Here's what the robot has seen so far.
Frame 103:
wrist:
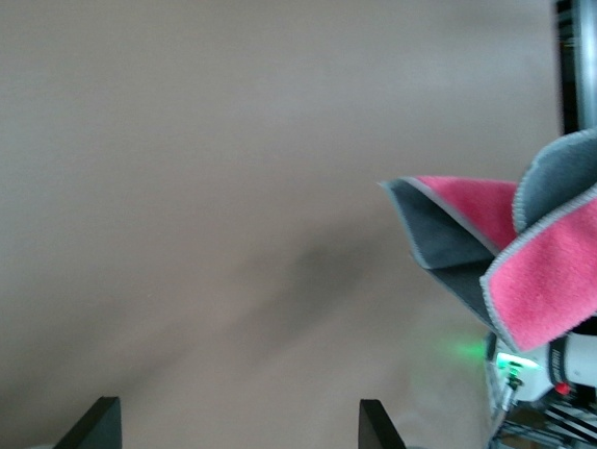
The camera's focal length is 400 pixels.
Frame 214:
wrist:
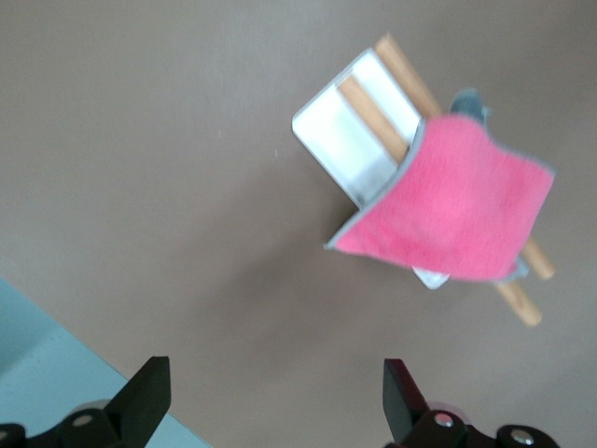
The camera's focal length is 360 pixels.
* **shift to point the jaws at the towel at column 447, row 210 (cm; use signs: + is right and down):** (+10.7, -6.7)
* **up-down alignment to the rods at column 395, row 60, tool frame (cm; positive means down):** -16.9
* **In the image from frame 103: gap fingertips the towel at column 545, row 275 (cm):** 23.8
